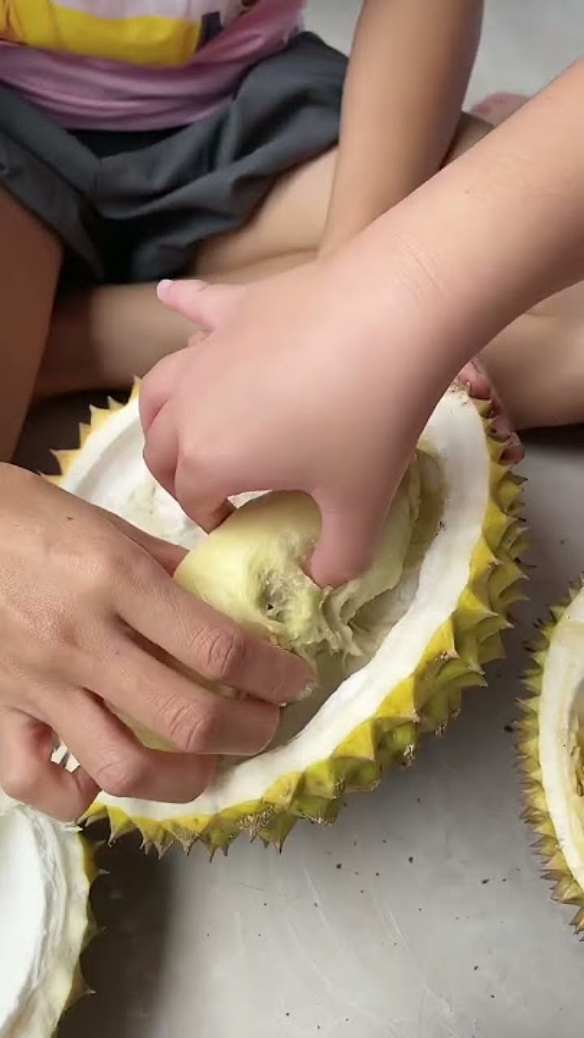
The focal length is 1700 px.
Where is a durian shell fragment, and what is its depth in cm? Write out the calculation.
Pixel: (401, 704)
Edge pixels: (159, 851), (522, 544)
Size in the image = √((522 − 159)² + (851 − 544)²) = 475 px
Real size ≈ 18.5 cm
Distance = focal length × real size ÷ size in the image = 1700 × 18.5 ÷ 475 = 66.2 cm
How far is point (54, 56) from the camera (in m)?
0.84
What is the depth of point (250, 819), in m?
0.66
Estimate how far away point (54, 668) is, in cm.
63.8
